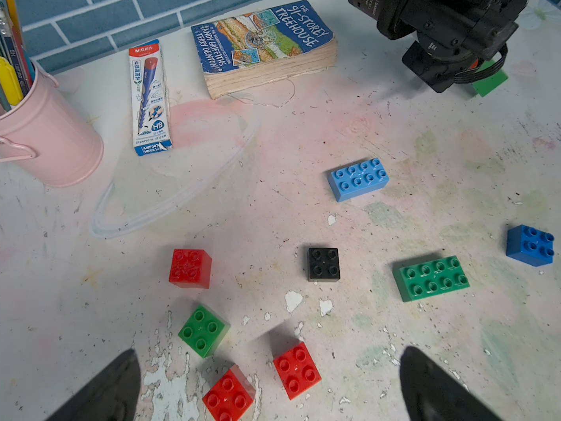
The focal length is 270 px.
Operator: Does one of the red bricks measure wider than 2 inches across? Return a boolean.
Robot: false
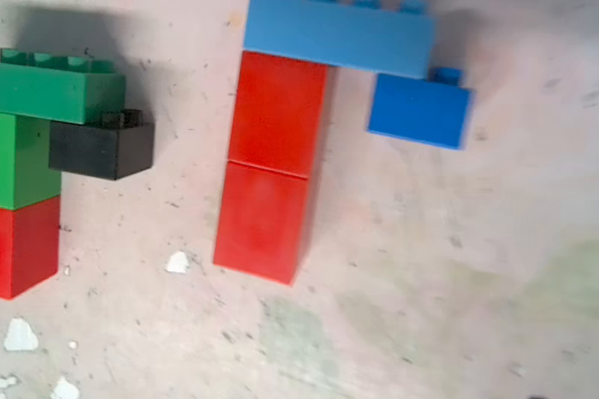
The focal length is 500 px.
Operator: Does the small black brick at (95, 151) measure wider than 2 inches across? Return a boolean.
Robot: false
